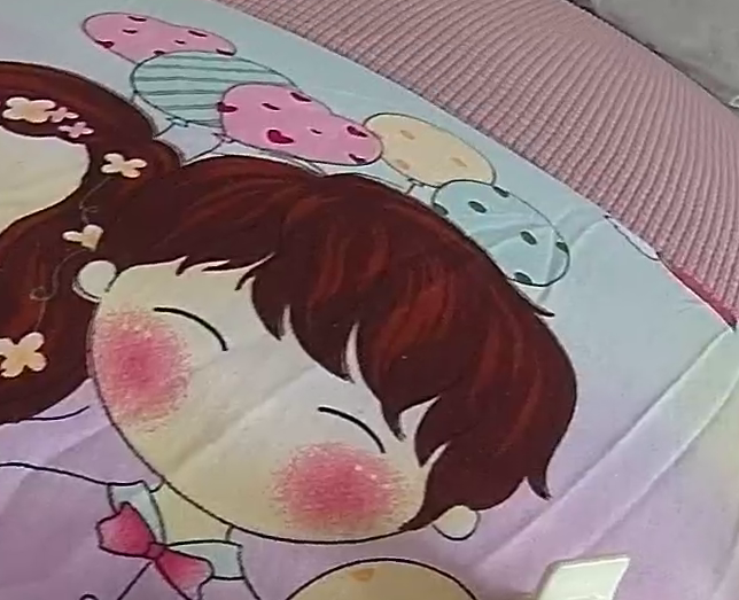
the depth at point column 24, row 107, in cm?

Around 22 cm.

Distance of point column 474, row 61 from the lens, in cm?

That's 43 cm.

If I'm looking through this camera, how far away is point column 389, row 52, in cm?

Somewhere near 40 cm.

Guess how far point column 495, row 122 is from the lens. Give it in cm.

Approximately 38 cm.

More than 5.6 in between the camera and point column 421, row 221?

yes

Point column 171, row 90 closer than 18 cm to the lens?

no

